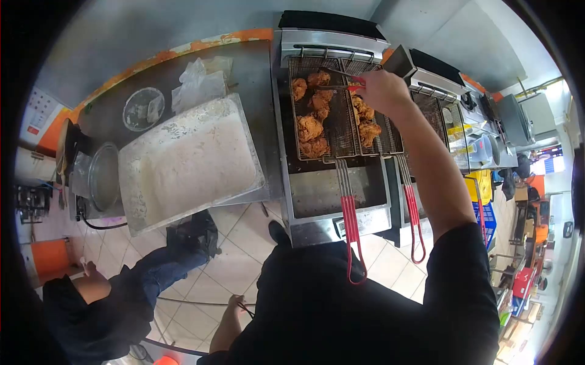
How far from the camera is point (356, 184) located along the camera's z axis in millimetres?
752

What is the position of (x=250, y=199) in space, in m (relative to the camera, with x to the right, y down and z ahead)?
(-0.182, 0.033, 0.643)

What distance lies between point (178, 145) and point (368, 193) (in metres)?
0.79

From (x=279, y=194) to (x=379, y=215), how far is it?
0.38 meters

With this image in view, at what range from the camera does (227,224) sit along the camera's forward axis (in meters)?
1.40

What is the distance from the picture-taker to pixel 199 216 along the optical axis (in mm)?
1306

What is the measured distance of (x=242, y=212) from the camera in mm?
1416

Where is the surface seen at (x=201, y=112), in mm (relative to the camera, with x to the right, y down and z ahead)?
(-335, -261, 524)

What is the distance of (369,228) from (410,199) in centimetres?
27.8

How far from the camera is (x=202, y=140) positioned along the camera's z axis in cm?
63.0

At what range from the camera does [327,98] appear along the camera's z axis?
1.854ft

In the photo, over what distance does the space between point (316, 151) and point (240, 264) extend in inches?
48.83

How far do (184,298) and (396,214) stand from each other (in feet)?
6.41

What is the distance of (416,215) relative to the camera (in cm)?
41.0

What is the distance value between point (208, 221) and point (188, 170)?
84.5cm

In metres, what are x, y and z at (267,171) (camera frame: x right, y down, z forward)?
(-0.126, -0.069, 0.675)

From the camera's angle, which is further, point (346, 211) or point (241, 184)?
point (241, 184)

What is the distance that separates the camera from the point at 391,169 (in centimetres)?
67.2

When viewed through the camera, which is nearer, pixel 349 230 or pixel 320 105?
pixel 349 230

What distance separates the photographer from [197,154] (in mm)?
634
